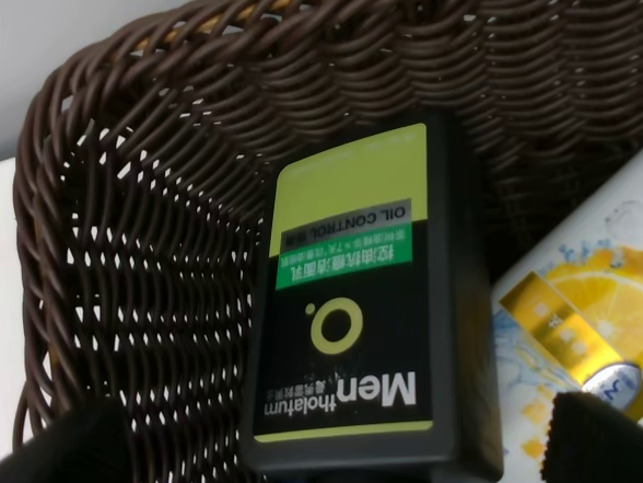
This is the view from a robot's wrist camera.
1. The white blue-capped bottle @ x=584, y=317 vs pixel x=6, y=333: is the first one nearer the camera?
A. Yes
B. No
A
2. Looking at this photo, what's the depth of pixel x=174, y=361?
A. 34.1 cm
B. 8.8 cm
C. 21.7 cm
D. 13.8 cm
C
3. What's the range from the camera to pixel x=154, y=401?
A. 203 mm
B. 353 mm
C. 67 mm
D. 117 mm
A
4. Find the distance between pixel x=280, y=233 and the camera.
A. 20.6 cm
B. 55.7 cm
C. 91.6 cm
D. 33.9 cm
A
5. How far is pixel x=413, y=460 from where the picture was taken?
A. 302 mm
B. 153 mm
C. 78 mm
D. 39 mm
B
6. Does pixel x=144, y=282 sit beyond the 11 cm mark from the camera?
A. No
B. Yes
B
